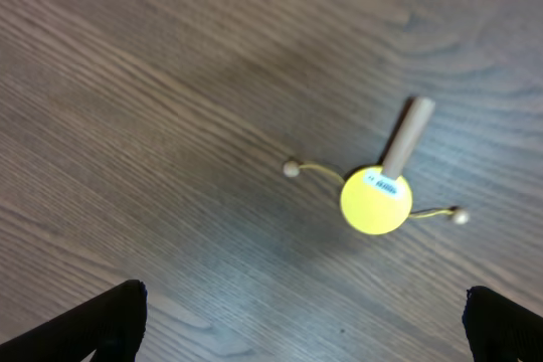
Input: For this frame, decide whether the end effector is aligned with the yellow toy at column 377, row 199 to within 0.03 m.
Output: no
Input: i need the depth for the yellow toy at column 377, row 199
Output: I'd estimate 0.232 m.
